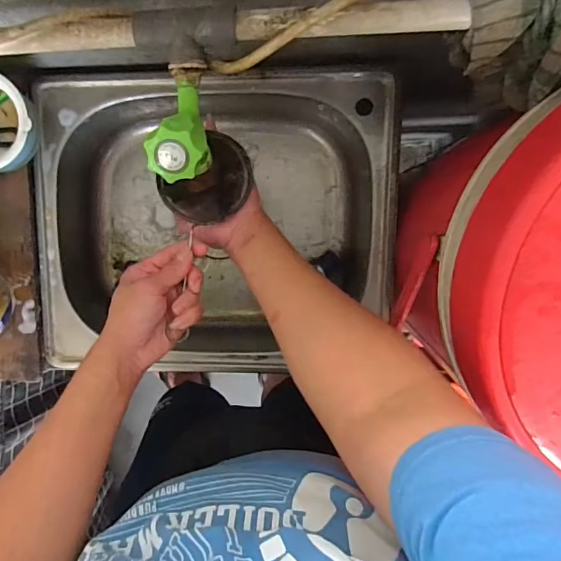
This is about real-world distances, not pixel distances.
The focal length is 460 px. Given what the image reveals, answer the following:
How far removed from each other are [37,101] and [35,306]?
27.7cm

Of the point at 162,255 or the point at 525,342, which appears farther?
the point at 162,255

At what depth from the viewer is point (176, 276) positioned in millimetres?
441

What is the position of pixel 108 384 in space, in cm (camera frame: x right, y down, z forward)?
(-16.0, 9.5, 40.3)

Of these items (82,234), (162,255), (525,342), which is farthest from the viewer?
(82,234)

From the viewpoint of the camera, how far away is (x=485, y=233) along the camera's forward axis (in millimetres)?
382

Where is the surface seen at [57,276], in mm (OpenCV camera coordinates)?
(-321, -5, 614)

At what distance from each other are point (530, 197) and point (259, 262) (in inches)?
8.95

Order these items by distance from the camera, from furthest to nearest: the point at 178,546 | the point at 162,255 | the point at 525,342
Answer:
1. the point at 162,255
2. the point at 525,342
3. the point at 178,546

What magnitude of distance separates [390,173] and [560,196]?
0.280m

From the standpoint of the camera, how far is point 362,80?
1.955 feet

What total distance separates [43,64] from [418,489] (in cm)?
60.9

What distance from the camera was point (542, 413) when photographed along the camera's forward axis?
1.299 ft

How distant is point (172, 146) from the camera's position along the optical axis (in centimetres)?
34.6

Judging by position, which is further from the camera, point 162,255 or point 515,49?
point 162,255

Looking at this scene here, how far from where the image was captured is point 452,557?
244 mm

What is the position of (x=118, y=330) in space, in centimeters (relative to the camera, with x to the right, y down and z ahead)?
(-15.7, 4.7, 41.9)

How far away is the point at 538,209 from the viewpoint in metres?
0.355

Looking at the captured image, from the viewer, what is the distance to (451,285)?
42.6 centimetres

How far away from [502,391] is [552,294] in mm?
87

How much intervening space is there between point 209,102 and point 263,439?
663 millimetres

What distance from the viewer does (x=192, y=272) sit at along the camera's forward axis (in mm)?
451
